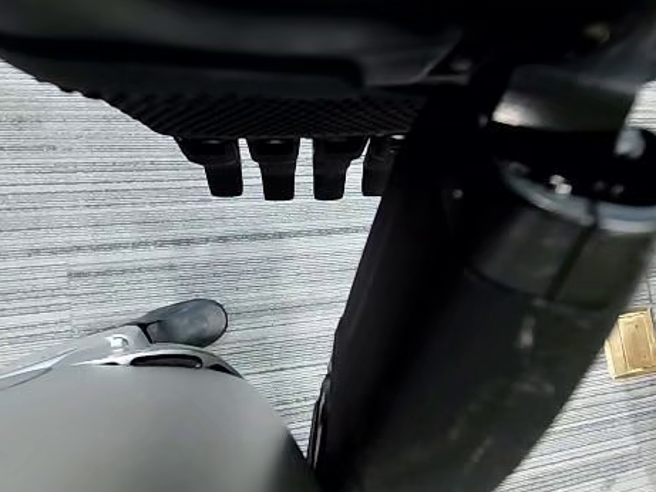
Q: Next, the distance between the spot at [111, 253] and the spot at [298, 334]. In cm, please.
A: ~28.4 cm.
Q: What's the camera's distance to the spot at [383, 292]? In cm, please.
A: ~6.5 cm.
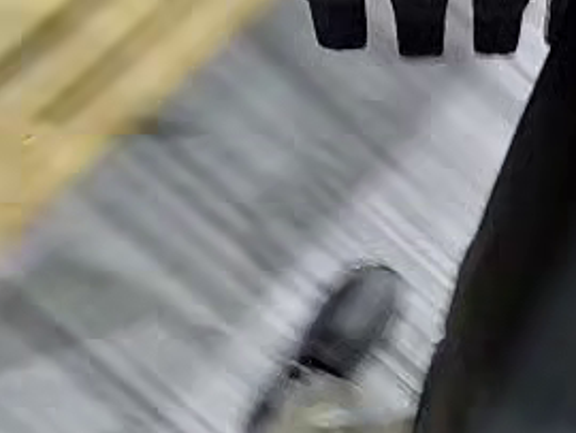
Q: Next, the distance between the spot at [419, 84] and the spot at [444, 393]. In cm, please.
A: ~63.5 cm.
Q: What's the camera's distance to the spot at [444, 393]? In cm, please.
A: ~8.9 cm.
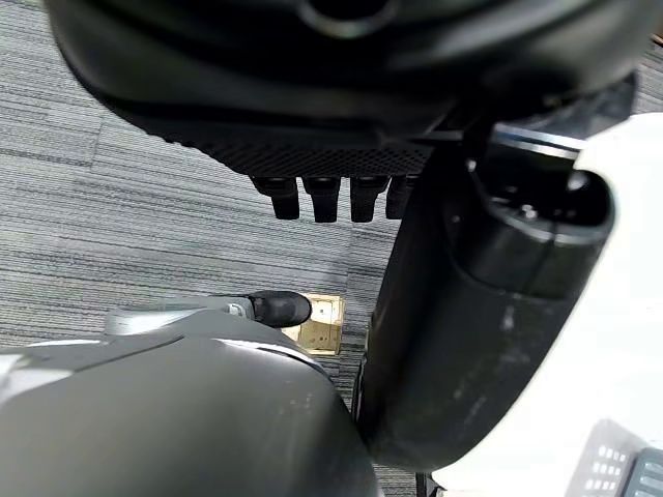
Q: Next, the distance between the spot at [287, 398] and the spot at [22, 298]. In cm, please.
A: ~67.2 cm.
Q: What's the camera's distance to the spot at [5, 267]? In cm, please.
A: ~51.0 cm.
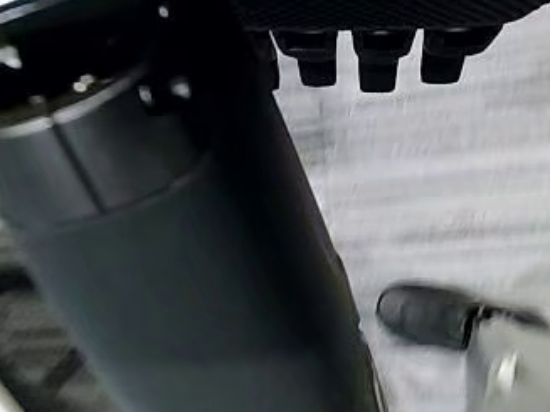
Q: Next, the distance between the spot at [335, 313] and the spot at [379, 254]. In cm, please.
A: ~55.5 cm.
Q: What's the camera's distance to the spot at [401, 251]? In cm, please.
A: ~61.6 cm.
